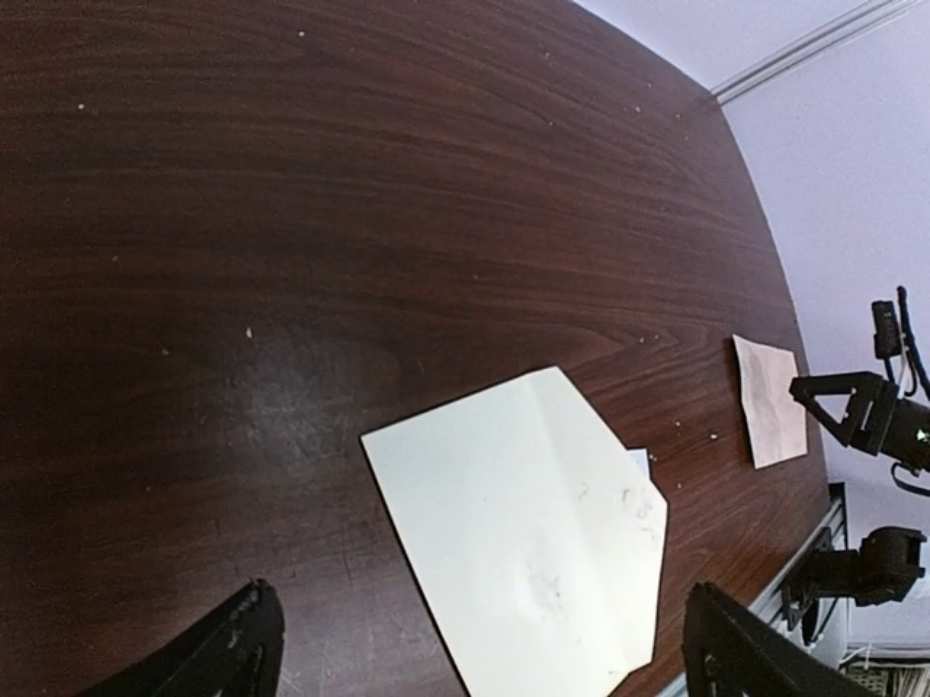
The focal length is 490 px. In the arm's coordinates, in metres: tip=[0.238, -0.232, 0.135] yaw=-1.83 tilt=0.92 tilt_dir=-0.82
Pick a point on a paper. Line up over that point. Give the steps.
Paper: at (528, 516)
Spot straight below the gripper: (313, 558)
Error right in the image ≈ 0.118 m
Error up in the image ≈ 0.022 m
Image right, in the arm's axes = (cos(yaw), sin(yaw)) = (cos(-1.83), sin(-1.83)) = (-0.256, -0.967)
Image up, in the arm's axes = (-sin(yaw), cos(yaw)) = (0.967, -0.256)
Move = error right · image right + error up · image up = 0.118 · (-0.256, -0.967) + 0.022 · (0.967, -0.256) = (-0.009, -0.120) m
Target = tip + move = (0.238, -0.232) + (-0.009, -0.120) = (0.229, -0.352) m
Length of the move = √((-0.009)² + (-0.120)²) = 0.120 m
Lined up to begin with (within 0.02 m)? 0.120 ≥ 0.02, so no
